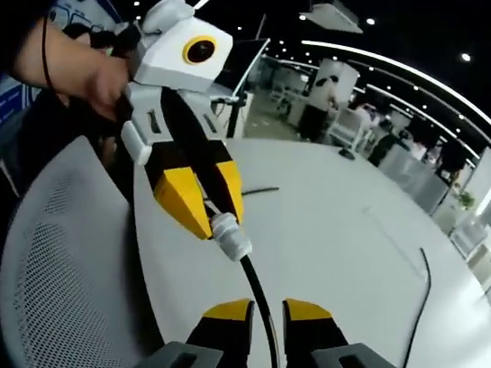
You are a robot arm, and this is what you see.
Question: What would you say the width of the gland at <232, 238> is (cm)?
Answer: around 1.7 cm

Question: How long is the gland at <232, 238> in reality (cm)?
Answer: around 3.0 cm

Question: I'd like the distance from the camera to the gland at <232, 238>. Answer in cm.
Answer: around 11.1 cm

